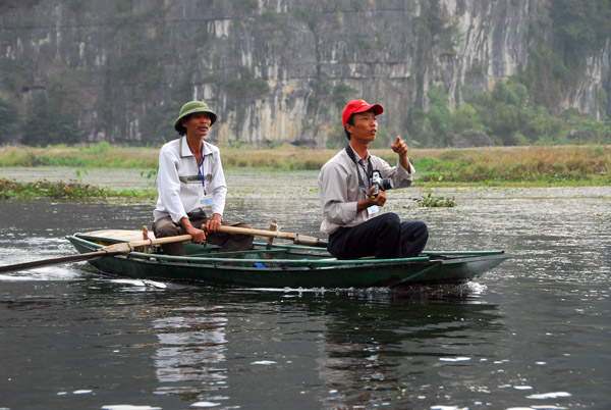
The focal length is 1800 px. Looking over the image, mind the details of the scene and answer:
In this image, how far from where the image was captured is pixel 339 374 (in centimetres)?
940

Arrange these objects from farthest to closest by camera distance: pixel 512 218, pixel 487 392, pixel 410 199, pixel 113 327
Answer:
pixel 410 199 > pixel 512 218 > pixel 113 327 > pixel 487 392

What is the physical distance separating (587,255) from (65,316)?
8068mm

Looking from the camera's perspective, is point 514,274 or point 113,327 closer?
point 113,327

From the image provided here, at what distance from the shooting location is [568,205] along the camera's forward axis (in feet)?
115

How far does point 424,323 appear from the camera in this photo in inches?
477

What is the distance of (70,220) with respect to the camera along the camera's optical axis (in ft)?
97.6

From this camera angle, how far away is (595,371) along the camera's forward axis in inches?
376

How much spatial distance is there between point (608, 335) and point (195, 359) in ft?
9.28

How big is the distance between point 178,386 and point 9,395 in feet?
2.79

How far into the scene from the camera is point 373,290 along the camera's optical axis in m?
13.9

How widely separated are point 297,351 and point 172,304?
3.67m

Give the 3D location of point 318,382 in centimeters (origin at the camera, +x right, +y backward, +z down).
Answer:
(6, -910, 90)

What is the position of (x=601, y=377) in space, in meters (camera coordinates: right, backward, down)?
(1.52, -9.28, 0.89)

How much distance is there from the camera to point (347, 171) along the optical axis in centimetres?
1305

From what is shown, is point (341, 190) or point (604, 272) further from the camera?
point (604, 272)

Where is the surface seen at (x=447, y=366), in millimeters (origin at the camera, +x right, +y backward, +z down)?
(769, -9758, 873)

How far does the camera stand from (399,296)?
46.3ft

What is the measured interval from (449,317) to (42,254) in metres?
8.62

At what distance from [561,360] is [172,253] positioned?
6339 mm

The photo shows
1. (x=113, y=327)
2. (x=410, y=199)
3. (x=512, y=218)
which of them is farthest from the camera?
(x=410, y=199)

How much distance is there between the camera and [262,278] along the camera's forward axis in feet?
48.1
